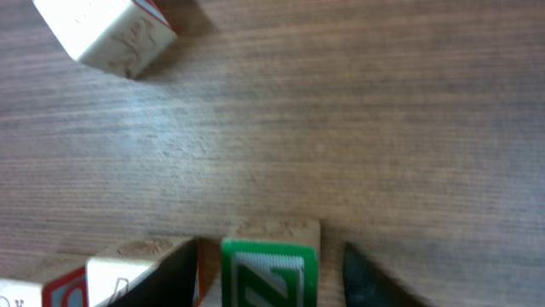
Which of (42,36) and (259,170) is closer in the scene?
(259,170)

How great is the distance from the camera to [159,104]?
0.407 ft

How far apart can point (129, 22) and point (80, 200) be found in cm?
9.0

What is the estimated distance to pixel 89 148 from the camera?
0.435 ft

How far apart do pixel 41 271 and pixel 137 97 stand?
84 mm

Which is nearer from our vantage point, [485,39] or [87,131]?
[485,39]

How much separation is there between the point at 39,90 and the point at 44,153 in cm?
3.2

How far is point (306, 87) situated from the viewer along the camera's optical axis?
11.1cm

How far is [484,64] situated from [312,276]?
0.311ft

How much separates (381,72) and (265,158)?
5.6 centimetres

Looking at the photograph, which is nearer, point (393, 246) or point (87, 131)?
point (393, 246)

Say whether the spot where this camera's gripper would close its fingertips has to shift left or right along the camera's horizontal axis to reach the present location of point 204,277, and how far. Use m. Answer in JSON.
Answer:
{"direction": "left", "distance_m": 0.029}

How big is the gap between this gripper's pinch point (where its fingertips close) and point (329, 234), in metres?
0.03

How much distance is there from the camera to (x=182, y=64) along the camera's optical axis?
0.12m

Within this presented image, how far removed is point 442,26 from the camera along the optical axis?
10.0 cm

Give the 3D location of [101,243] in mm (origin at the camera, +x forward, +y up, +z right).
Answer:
(133, -44, -81)

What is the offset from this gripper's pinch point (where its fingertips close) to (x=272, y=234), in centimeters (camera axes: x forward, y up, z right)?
(-0.3, 0.8, 0.1)

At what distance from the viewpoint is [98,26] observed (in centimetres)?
9.4

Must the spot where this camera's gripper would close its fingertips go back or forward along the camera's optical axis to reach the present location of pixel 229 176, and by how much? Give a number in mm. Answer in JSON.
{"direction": "forward", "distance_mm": 24}

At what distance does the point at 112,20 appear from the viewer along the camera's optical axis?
0.09 metres

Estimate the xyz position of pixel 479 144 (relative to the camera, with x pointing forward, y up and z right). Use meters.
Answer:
(0.098, 0.003, 0.075)

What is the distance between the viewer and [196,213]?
0.400ft

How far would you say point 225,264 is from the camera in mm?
85

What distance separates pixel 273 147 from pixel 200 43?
0.06 metres

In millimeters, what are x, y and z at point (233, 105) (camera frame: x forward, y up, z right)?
(117, 20, -15)
